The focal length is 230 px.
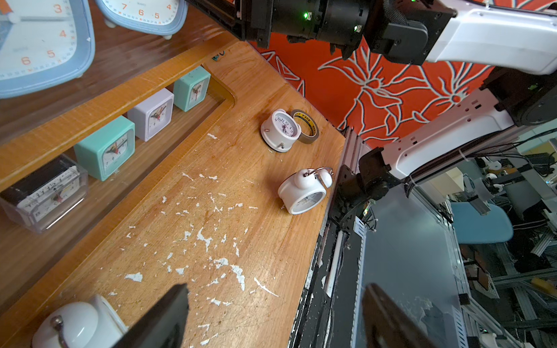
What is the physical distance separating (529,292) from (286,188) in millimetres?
3450

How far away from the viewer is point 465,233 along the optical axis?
147.0cm

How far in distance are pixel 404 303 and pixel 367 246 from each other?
0.449 ft

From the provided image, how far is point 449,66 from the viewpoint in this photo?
0.623m

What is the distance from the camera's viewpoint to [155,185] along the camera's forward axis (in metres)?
0.313

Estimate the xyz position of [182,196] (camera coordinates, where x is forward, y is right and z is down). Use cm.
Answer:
(35.4, -15.2, 3.2)

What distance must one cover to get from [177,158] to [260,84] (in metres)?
0.365

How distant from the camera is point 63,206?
0.772ft

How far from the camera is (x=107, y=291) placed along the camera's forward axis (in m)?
0.254

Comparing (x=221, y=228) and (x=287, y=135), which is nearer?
(x=221, y=228)

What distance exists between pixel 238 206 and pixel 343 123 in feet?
1.874

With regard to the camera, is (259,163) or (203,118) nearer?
(203,118)

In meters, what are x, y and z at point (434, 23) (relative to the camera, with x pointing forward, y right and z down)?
(0.238, 0.164, -0.149)

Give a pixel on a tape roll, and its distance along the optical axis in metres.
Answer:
[306, 117], 0.652 metres

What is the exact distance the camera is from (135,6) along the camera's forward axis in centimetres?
22.3

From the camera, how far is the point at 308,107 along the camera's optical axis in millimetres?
719

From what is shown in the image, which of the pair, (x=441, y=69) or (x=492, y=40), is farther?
(x=441, y=69)

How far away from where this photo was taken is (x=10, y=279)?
8.54 inches
